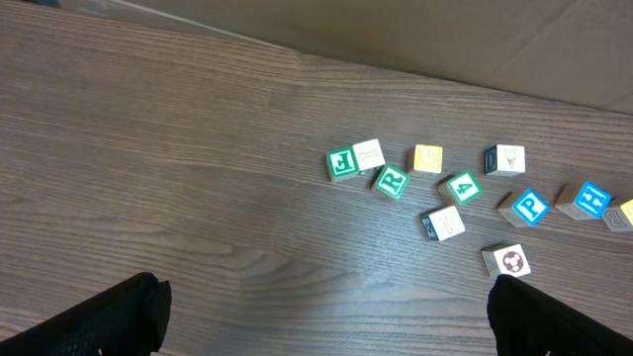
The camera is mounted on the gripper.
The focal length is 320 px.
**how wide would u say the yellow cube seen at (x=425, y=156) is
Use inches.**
Roughly 1.4 in.

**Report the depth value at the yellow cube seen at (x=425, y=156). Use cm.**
Roughly 35.6 cm.

